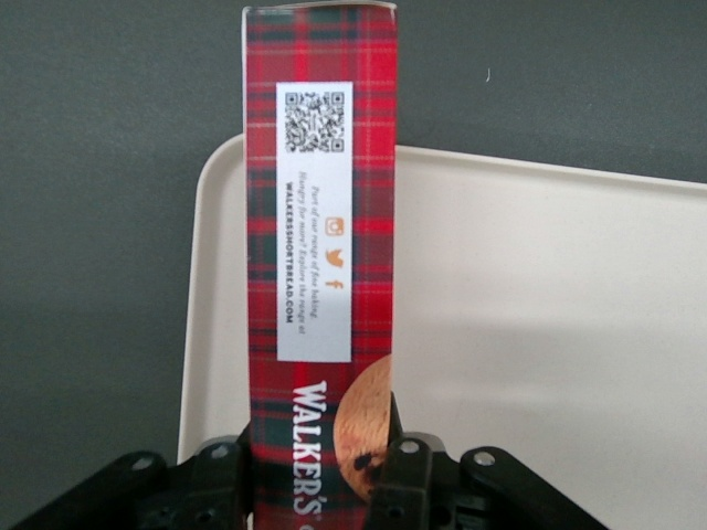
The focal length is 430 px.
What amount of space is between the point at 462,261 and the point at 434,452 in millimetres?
132

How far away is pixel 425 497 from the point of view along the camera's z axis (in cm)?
8.9

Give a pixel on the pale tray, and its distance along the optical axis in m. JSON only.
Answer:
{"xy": [529, 332], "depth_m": 0.240}

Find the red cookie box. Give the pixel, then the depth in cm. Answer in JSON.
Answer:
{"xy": [322, 222], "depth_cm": 11.2}

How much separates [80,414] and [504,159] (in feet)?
0.86

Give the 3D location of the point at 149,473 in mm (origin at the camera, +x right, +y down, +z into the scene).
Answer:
(-51, 50, 104)

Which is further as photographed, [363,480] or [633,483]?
[633,483]

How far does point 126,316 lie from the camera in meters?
0.23

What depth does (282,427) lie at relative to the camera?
0.12 m

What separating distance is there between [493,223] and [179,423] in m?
0.20

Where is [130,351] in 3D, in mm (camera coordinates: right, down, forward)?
(-120, 43, 227)

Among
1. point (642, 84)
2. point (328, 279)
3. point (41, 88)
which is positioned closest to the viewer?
point (328, 279)

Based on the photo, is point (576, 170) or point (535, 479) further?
point (576, 170)

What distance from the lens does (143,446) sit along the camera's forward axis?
0.759 ft

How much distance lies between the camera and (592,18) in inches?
9.08

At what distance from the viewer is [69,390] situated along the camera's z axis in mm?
226

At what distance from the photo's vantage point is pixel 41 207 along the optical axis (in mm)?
218

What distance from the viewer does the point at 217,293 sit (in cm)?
22.4

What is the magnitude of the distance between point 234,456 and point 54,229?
0.584 ft
